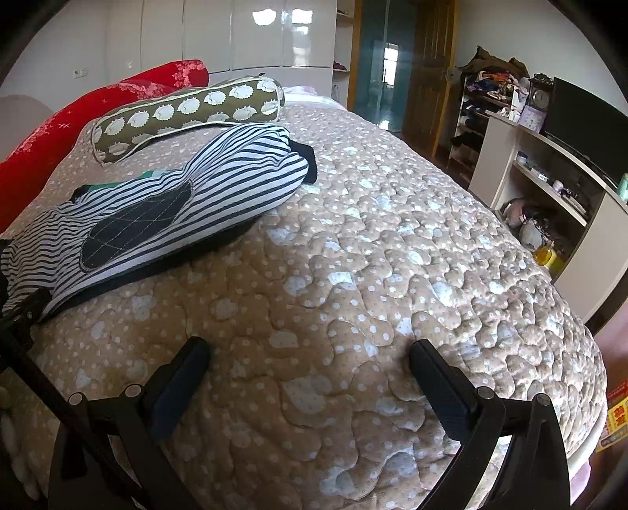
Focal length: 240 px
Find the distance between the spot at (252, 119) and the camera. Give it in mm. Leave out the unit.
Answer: 383
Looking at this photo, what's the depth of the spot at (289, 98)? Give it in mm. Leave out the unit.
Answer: 764
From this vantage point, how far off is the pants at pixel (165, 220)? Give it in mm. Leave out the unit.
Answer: 134
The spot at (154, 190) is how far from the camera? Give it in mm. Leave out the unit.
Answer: 177
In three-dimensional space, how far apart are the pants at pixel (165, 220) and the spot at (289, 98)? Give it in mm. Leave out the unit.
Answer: 897
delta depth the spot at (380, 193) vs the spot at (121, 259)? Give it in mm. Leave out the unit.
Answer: 85
